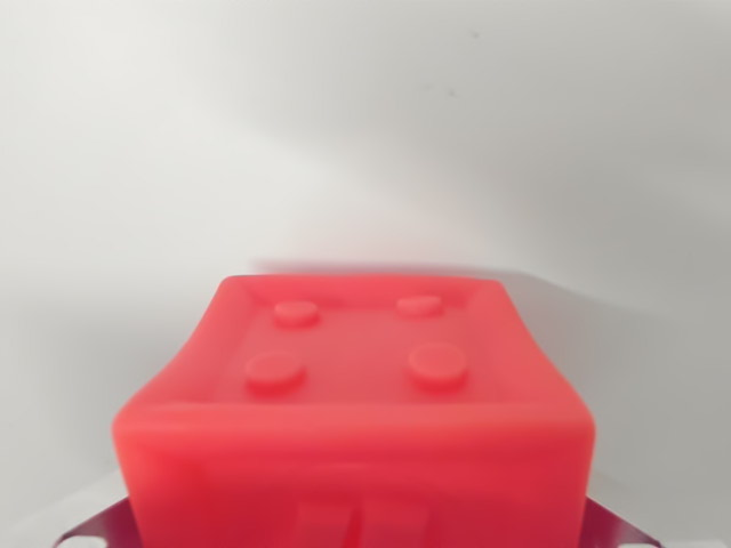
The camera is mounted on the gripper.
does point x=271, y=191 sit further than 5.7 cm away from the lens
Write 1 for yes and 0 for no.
1
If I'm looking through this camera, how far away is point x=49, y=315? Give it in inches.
about 5.0 in
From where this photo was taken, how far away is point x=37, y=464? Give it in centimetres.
about 13.8 cm
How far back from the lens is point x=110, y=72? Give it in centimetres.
about 11.3 cm
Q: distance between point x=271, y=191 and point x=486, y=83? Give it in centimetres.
about 4.8 cm
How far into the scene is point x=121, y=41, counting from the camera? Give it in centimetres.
about 11.1 cm
